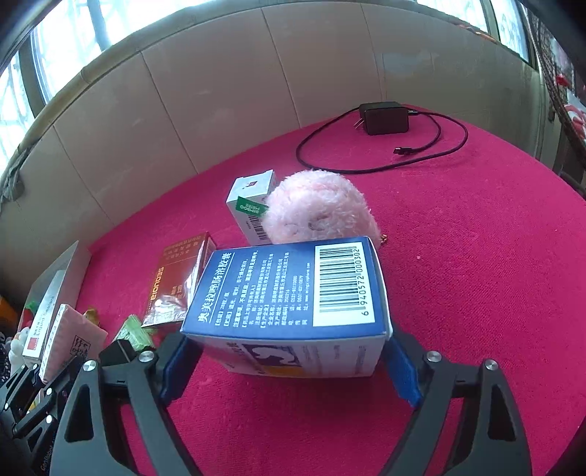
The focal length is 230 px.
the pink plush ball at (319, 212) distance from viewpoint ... 4.1 inches
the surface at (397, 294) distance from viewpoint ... 5.1 inches
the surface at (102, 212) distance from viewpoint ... 12.4 inches
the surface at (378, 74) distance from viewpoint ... 13.1 inches
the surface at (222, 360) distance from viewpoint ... 3.9 inches
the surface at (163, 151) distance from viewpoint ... 12.0 inches
